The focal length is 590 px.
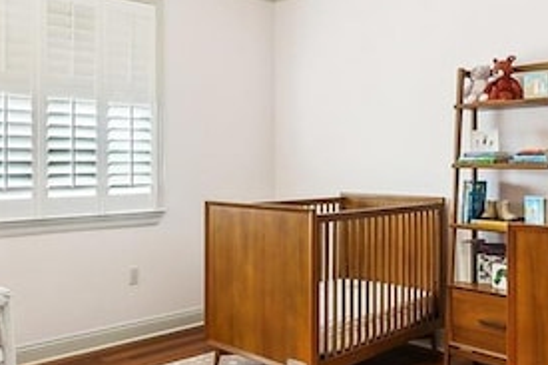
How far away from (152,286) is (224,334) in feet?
2.91

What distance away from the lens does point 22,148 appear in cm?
314

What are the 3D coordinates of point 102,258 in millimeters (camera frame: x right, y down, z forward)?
(-1081, 473, 3564)

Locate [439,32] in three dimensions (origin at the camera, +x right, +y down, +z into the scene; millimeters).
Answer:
(982, -911, 3726)

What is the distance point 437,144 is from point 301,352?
163 cm

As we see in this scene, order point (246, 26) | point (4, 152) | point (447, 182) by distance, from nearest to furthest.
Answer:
point (4, 152) < point (447, 182) < point (246, 26)

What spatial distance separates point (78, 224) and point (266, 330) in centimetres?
131

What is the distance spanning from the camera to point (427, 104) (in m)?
3.78

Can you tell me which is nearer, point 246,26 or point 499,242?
point 499,242

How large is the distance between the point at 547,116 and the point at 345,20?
1487 millimetres

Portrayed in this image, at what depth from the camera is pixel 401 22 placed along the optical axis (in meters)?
3.89

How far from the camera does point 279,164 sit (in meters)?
4.62

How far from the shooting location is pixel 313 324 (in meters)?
2.81

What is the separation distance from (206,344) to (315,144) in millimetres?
1713

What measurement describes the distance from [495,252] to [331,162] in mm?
1312

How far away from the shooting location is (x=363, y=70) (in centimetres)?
408

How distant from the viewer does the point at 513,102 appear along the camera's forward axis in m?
3.22

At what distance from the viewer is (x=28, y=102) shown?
316 cm

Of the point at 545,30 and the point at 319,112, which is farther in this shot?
the point at 319,112

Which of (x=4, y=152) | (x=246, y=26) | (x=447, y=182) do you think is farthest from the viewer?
(x=246, y=26)

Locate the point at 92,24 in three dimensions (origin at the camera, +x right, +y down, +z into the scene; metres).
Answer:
(-1.11, -0.96, 3.46)

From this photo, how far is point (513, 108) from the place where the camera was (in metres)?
3.44

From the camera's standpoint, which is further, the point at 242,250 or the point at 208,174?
the point at 208,174
